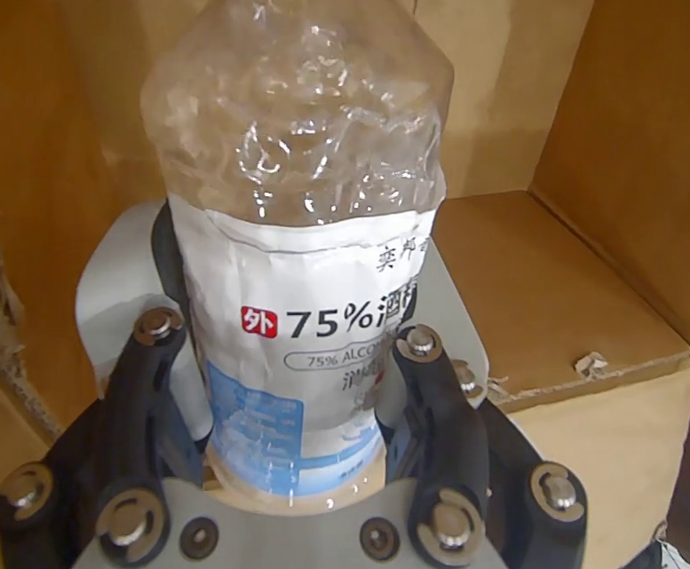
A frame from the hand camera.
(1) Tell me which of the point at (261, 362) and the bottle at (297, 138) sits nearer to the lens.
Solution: bottle at (297, 138)
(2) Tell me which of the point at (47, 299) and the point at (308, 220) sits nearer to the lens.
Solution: point at (308, 220)
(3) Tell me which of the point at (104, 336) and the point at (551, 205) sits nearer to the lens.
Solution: point at (104, 336)
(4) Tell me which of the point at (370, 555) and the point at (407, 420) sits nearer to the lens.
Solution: point at (370, 555)
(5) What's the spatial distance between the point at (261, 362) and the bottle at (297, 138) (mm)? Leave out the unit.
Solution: 52
